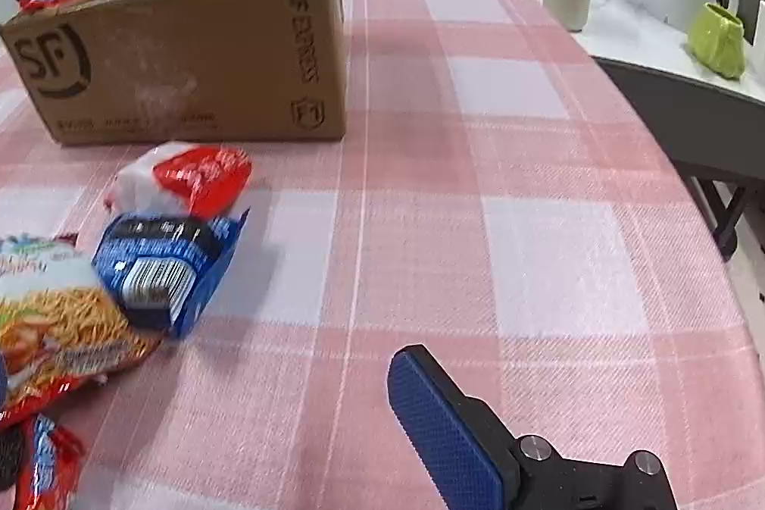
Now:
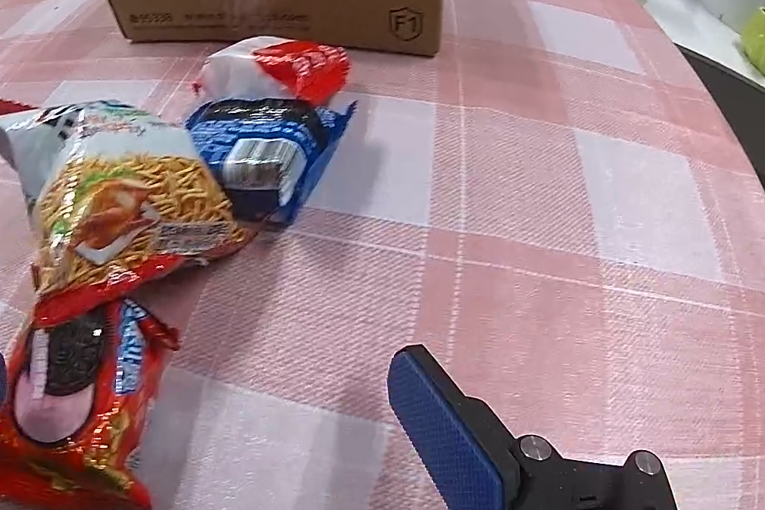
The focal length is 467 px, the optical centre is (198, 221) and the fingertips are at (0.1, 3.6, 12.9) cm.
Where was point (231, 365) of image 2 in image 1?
[137, 462]
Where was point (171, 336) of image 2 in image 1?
[78, 444]
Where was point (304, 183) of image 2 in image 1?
[194, 298]
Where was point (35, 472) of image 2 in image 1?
out of view
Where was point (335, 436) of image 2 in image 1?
out of view
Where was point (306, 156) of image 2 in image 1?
[195, 272]
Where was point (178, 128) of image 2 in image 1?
[80, 257]
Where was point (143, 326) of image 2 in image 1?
[54, 437]
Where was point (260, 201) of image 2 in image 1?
[156, 317]
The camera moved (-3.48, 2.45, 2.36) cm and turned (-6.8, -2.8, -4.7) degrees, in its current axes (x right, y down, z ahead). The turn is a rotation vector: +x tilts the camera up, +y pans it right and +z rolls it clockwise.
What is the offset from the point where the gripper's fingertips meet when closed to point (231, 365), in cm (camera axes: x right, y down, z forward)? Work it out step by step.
Same point in image 1: (137, 462)
Lens distortion: too large to triangulate
Depth: about 15.7 cm
Right of the camera: about 1.2 cm
Down from the camera: about 5.0 cm
Offset = (right, down, depth) - fingertips = (1.2, 5.0, 15.7) - (0.1, 3.6, 12.9) = (1.1, 1.4, 2.8) cm
Would closing now pinch that exact spot? no
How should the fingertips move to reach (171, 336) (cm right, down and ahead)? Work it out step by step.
Same point in image 1: (78, 444)
Lens distortion: too large to triangulate
Depth: about 14.4 cm
Right of the camera = (x - centre x) * depth / focal length = (171 - 198) * 14.4 / 467 = -0.8 cm
Down from the camera = (y - centre y) * depth / focal length = (336 - 221) * 14.4 / 467 = 3.5 cm
Offset = (right, down, depth) - fingertips = (-0.8, 3.5, 14.4) - (0.1, 3.6, 12.9) = (-0.9, -0.1, 1.5) cm
Would closing now pinch that exact spot? maybe
